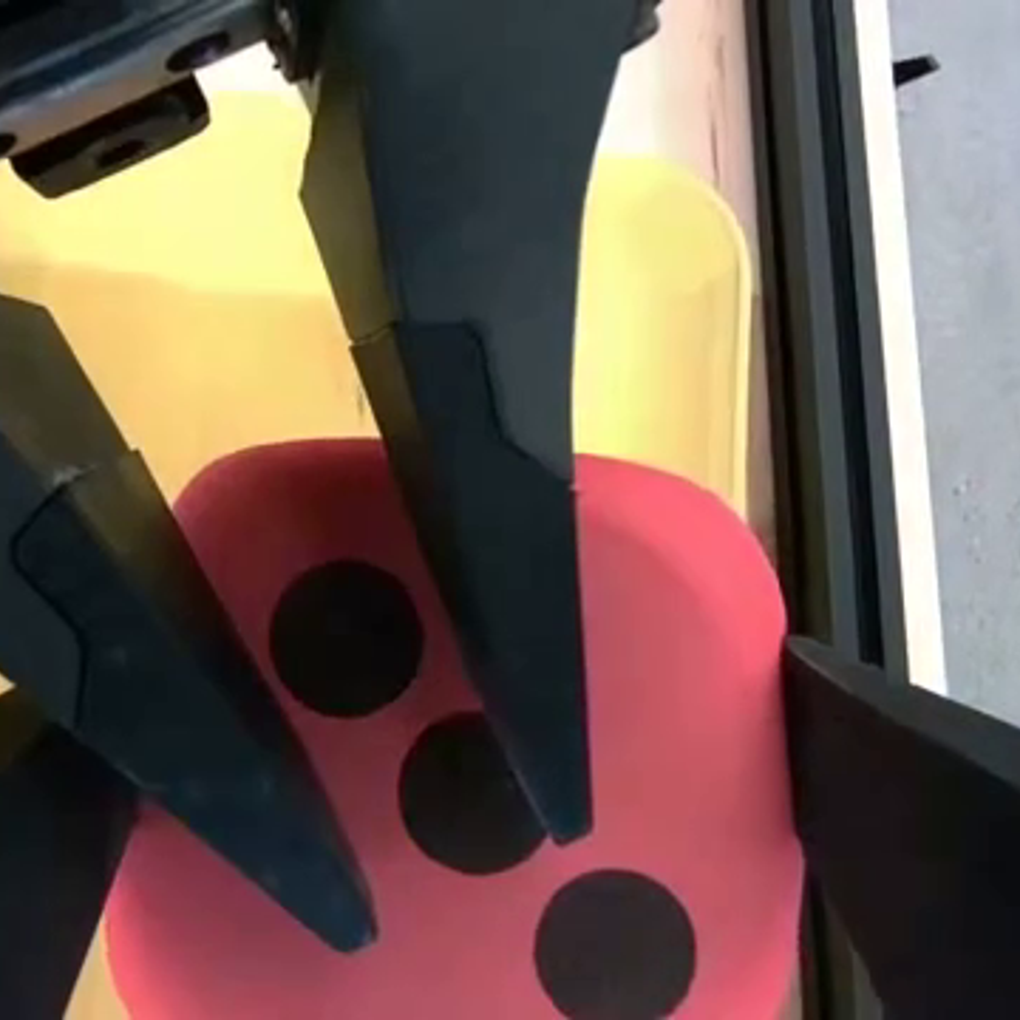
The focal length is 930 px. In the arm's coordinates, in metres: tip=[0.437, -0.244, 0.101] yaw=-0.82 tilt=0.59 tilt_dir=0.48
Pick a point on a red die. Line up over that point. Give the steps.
Red die: at (655, 653)
Spot straight below the gripper: (464, 669)
Offset right in the picture ≈ 0.016 m
Offset up in the picture ≈ 0.001 m
Picture right, in the arm's axes = (cos(yaw), sin(yaw)) = (cos(-0.82), sin(-0.82)) = (0.682, -0.731)
Picture up, in the arm's axes = (-sin(yaw), cos(yaw)) = (0.731, 0.682)
Move = offset right · picture right + offset up · picture up = 0.016 · (0.682, -0.731) + 0.001 · (0.731, 0.682) = (0.012, -0.011) m
Goal = tip + move = (0.437, -0.244) + (0.012, -0.011) = (0.449, -0.255) m
Distance to move = √(0.012² + (-0.011)²) = 0.016 m
Lined up already (within 0.02 m)? 0.016 < 0.02, so yes
